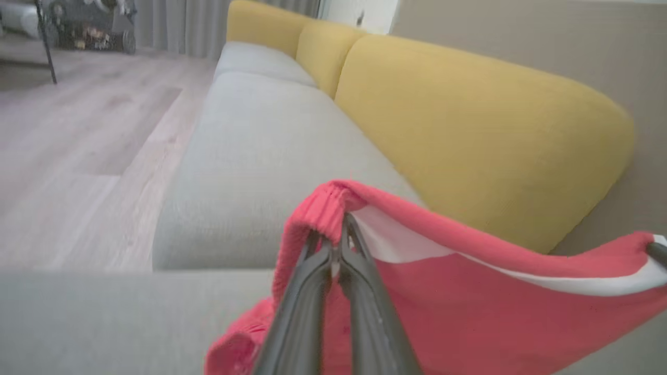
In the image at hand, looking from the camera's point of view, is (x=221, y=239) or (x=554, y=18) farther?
(x=554, y=18)

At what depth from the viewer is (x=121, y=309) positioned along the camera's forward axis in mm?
227

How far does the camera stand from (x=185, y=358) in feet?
0.674

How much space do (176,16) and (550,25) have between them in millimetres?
3363

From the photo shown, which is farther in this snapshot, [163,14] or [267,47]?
[163,14]

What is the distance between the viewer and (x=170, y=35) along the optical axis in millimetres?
2710

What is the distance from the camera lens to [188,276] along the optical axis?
0.281m

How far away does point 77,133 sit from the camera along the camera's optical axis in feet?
3.472

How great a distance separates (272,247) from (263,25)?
2.467 metres

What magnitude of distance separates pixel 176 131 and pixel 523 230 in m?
1.504

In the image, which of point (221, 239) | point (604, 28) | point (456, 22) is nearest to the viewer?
point (221, 239)

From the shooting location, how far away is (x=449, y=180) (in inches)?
24.11

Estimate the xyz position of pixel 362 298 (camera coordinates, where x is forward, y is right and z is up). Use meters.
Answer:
(0.068, 0.008, -0.027)

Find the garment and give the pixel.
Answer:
(469,291)

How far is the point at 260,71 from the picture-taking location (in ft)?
4.300

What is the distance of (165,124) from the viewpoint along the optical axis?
1.337m

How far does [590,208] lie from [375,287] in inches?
30.34

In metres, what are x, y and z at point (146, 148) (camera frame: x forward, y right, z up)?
(1.109, -0.835, 0.225)
